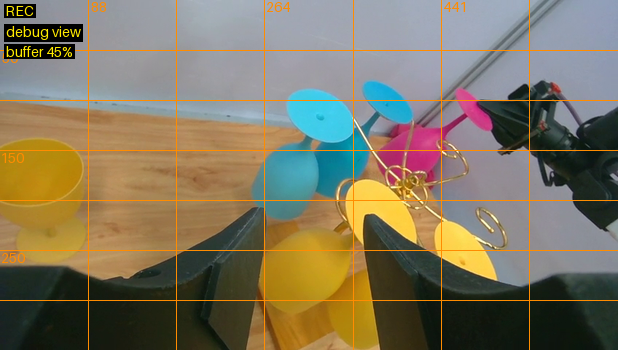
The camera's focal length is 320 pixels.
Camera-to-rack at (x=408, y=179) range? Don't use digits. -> Thirty-four centimetres
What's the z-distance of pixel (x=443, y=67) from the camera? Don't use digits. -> Eighty-five centimetres
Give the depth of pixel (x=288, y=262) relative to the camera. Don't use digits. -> Thirty-two centimetres
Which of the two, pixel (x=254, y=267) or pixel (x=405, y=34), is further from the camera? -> Pixel (x=405, y=34)
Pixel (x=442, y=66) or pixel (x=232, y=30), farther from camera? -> Pixel (x=442, y=66)
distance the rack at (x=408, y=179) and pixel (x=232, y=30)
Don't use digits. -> Forty-three centimetres
